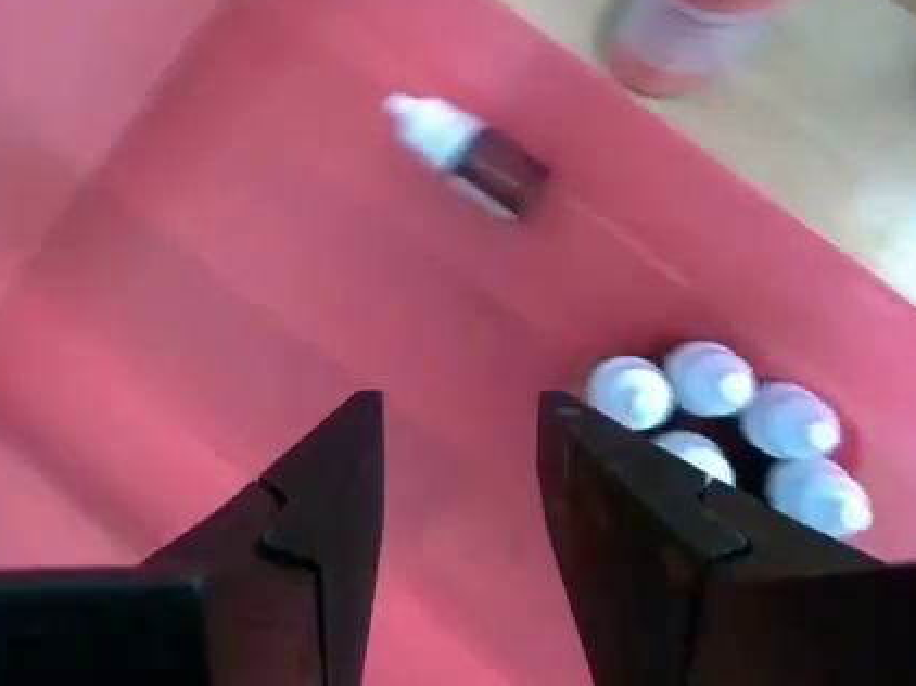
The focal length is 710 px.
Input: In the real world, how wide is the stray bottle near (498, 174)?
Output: 1.7 cm
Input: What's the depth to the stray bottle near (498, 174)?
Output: 19.1 cm
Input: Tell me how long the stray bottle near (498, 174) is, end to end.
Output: 5.0 cm
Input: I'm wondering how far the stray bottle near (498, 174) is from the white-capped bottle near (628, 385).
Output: 6.6 cm
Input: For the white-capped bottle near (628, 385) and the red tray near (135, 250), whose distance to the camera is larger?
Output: the red tray
